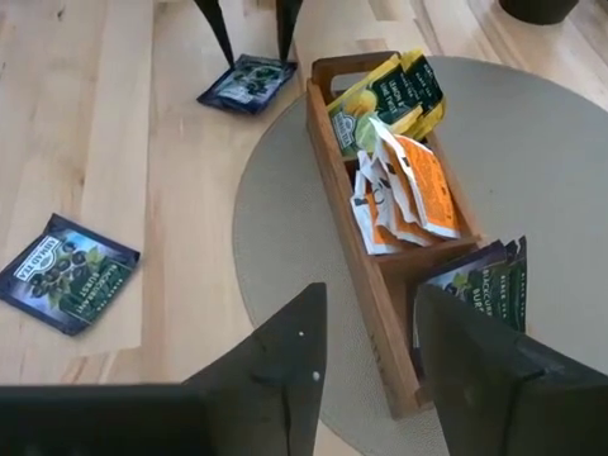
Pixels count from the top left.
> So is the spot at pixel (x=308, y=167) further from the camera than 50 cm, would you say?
nope
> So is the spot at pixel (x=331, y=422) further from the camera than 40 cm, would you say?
nope
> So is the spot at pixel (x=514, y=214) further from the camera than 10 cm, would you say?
yep
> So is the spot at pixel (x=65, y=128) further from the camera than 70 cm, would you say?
nope
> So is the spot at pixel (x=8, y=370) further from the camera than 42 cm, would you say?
nope
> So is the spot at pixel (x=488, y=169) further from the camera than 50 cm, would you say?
nope
